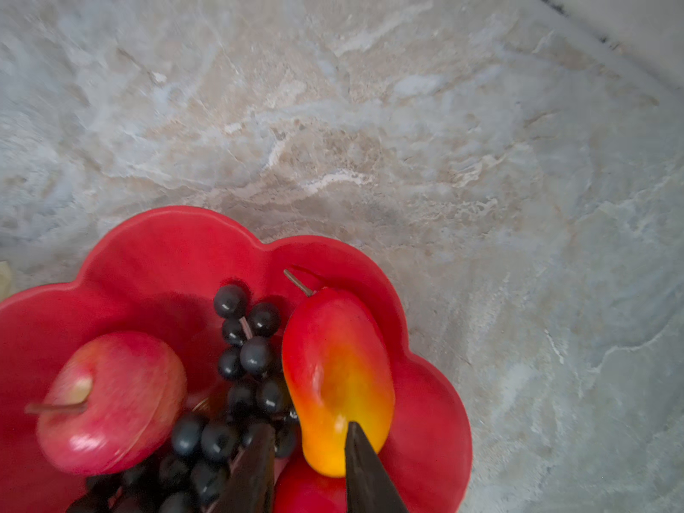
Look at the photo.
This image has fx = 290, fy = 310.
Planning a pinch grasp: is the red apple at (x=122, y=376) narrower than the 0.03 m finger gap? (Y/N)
N

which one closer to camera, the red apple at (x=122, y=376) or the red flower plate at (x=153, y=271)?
The red apple is the nearer one.

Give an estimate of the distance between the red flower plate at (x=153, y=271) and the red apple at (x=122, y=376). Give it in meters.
About 0.050 m.

